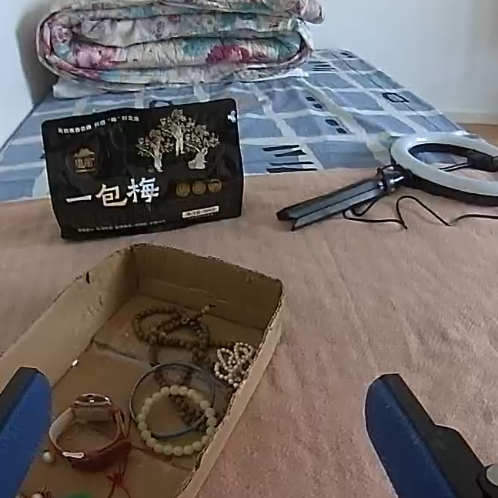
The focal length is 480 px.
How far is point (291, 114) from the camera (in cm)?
97.9
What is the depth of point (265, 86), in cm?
116.3
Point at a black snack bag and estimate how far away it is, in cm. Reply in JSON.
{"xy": [145, 170], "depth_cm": 55.9}
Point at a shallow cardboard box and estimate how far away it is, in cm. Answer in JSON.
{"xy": [195, 282], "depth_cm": 44.9}
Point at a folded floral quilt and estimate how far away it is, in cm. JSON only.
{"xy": [179, 24], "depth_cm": 111.5}
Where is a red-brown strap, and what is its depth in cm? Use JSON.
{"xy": [91, 432], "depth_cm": 34.4}
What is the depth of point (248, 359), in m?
0.387
